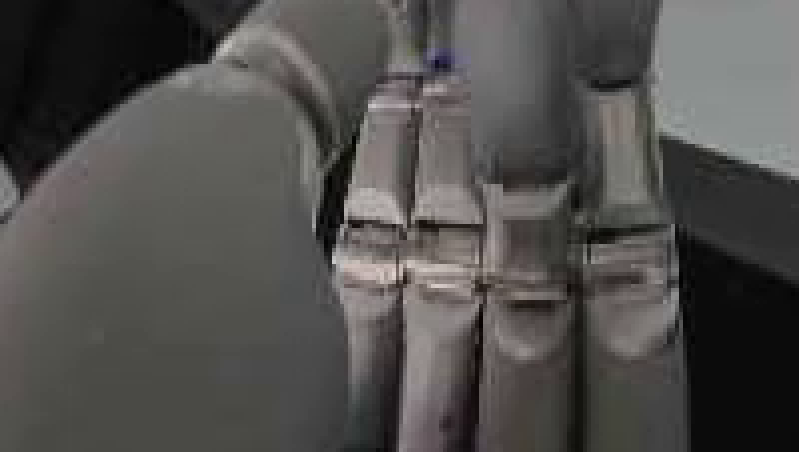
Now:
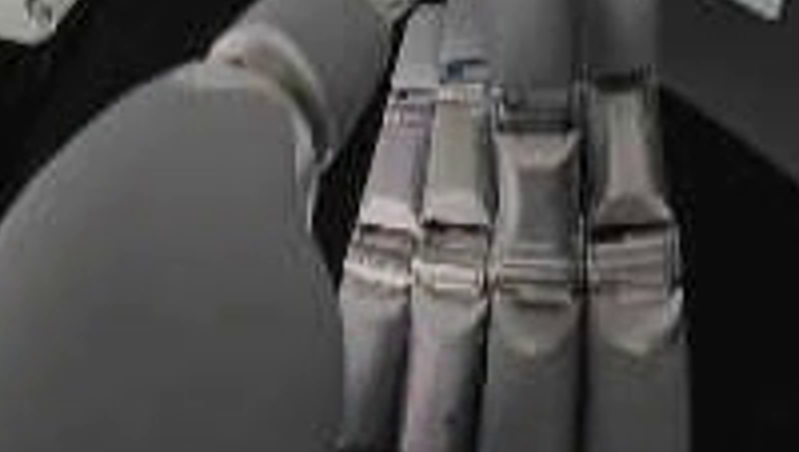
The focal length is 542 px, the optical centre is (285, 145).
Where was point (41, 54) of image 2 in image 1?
hidden
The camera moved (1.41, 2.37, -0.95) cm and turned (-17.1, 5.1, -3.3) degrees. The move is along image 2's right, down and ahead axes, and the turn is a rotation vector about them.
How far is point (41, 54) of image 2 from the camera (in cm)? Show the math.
Match in image 1: hidden, so can't triangulate
Depth ≈ 131.7 cm
